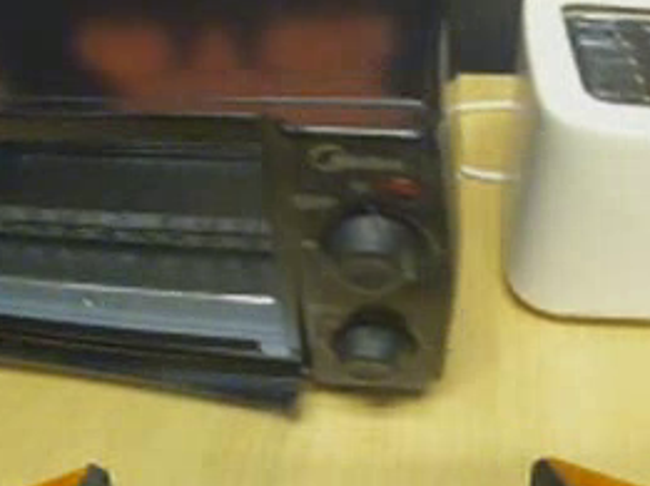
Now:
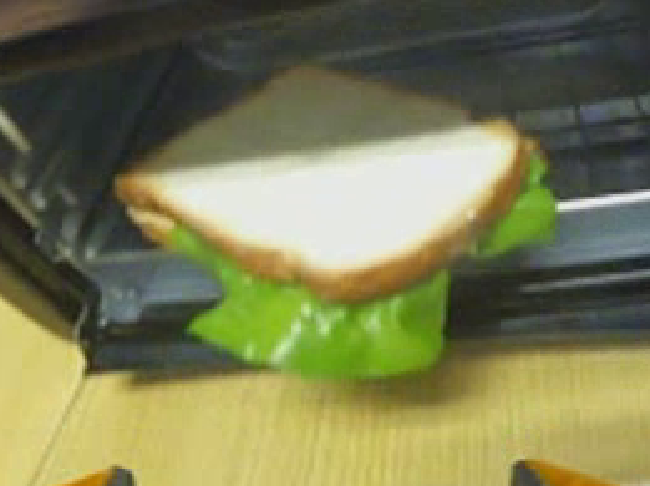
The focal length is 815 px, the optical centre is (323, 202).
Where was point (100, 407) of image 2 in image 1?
out of view
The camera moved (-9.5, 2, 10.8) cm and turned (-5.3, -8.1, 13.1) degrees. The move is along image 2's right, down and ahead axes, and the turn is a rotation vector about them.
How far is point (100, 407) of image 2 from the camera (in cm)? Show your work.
Match in image 1: out of view, so can't triangulate
Estimated depth ≈ 35.1 cm
